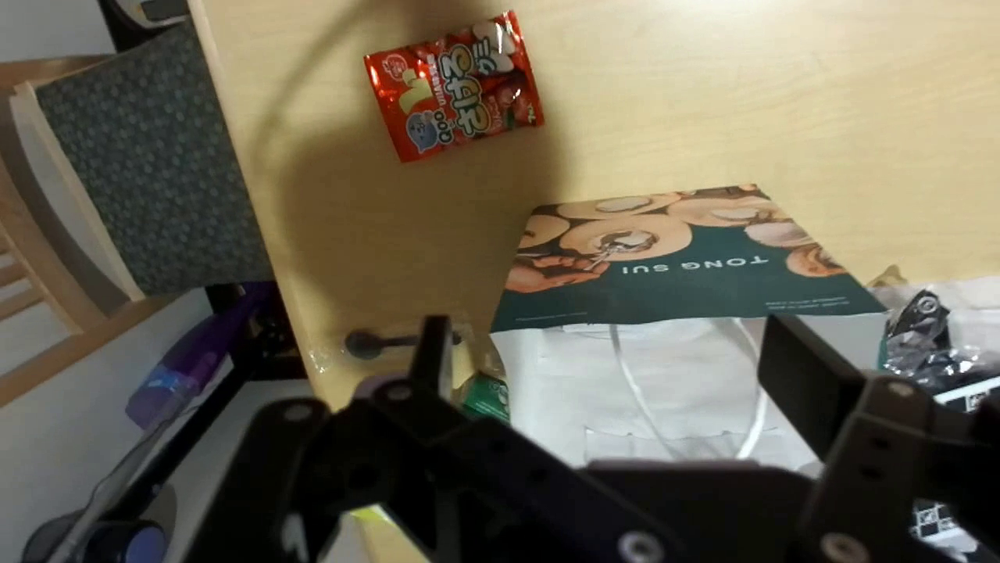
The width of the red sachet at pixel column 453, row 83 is 9.0 cm.
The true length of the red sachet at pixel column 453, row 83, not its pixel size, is 14.5 cm.
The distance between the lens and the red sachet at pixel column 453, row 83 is 51.2 cm.
